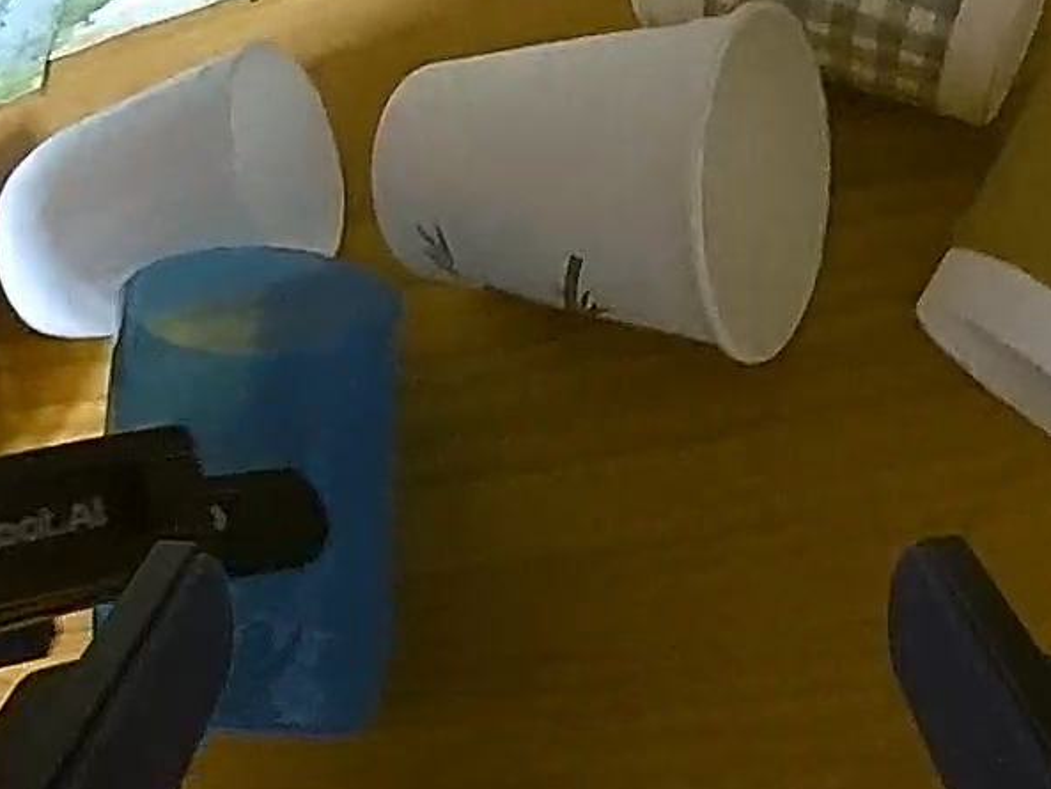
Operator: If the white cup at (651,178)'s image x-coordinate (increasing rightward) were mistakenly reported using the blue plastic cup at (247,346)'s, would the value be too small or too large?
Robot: Too small.
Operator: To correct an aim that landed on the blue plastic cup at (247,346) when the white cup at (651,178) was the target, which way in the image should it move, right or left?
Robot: Right.
